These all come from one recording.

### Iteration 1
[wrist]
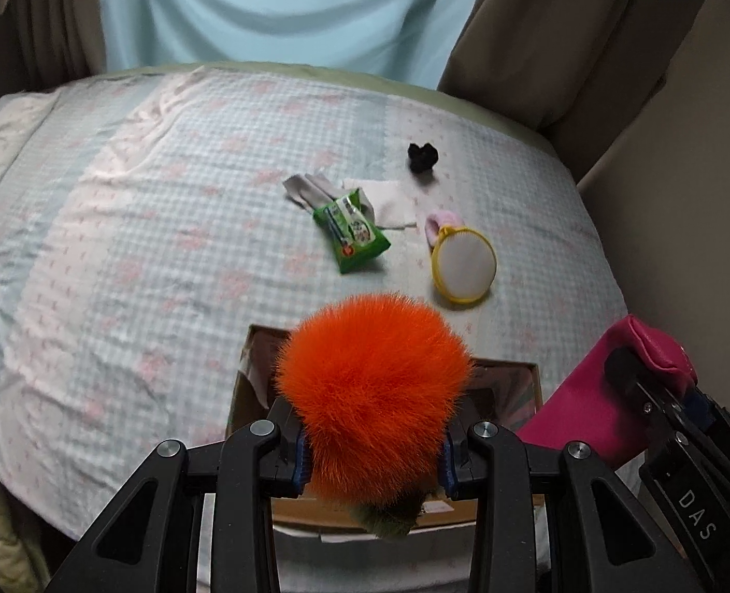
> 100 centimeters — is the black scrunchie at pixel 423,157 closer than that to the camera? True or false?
true
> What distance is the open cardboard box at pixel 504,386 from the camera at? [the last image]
The camera is 37.2 centimeters from the open cardboard box at pixel 504,386.
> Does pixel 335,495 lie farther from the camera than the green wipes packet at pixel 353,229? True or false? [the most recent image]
false

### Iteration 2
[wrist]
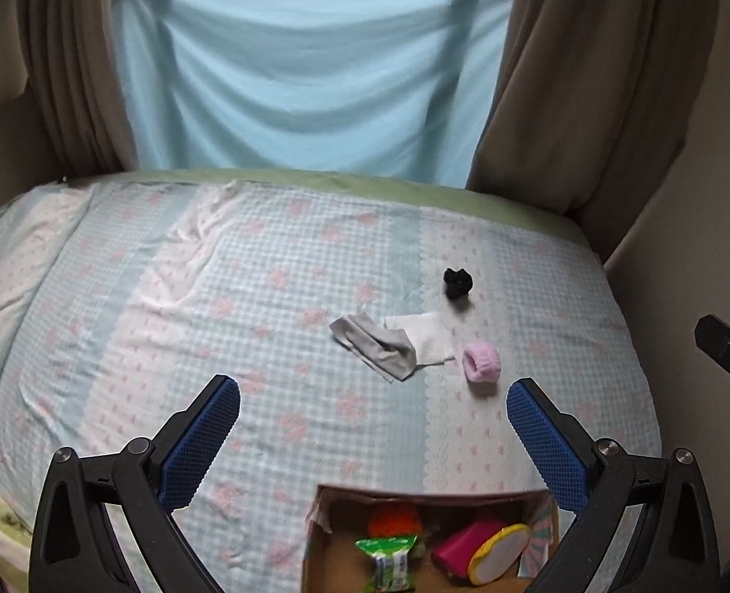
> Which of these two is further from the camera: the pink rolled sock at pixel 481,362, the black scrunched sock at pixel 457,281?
It's the black scrunched sock.

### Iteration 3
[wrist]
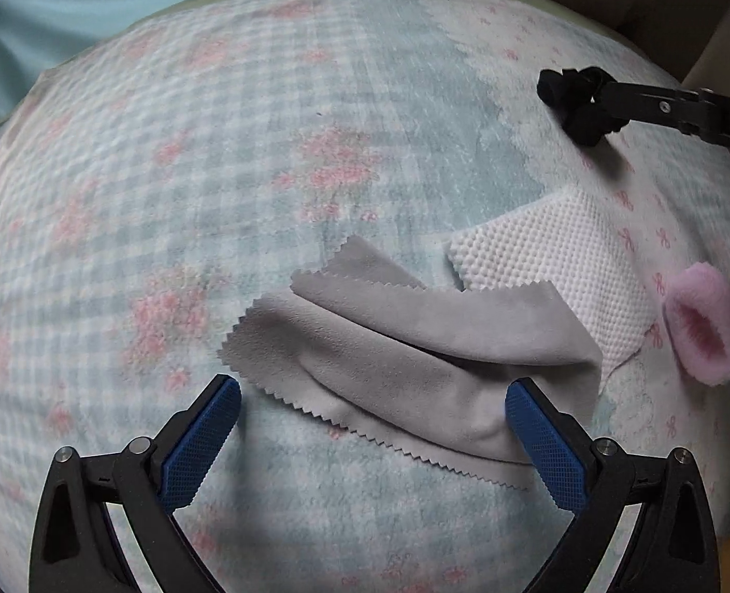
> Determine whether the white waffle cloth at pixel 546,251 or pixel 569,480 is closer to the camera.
Pixel 569,480, I think.
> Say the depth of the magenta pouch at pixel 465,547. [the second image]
31.2 centimeters.

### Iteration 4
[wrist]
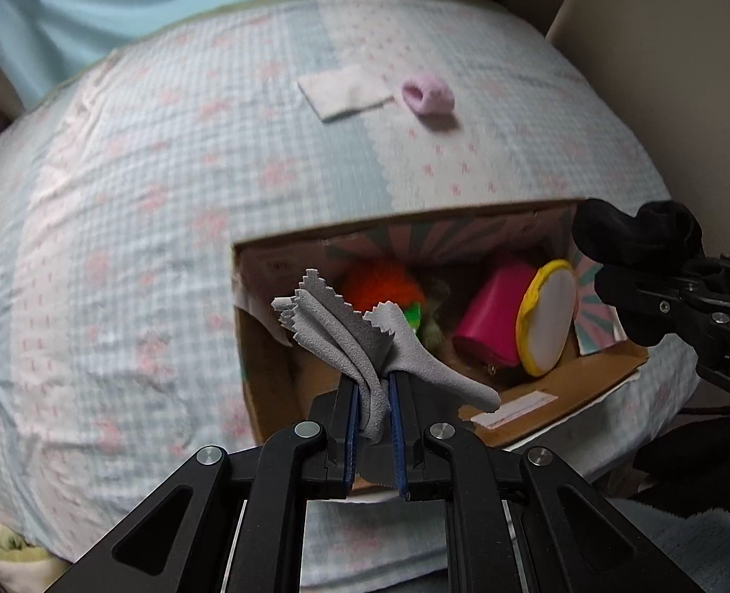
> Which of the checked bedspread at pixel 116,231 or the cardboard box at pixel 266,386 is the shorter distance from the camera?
the cardboard box
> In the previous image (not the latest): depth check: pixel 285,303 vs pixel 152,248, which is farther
Pixel 152,248 is the more distant one.
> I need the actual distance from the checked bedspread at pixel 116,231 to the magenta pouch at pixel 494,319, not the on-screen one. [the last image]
It comes to 43.5 centimeters.
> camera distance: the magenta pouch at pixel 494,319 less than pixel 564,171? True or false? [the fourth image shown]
true
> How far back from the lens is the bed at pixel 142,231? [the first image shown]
Looks like 39.1 centimeters.
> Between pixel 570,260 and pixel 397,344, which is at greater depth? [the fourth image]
Pixel 570,260, I'd say.
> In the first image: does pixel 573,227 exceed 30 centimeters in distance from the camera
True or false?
true
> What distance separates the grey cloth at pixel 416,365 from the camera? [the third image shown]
Its depth is about 11.4 centimeters.
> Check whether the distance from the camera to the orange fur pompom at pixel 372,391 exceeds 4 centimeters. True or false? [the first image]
true
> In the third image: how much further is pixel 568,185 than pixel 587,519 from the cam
Around 11.0 centimeters deeper.
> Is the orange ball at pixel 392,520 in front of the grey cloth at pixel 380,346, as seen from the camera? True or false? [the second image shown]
true
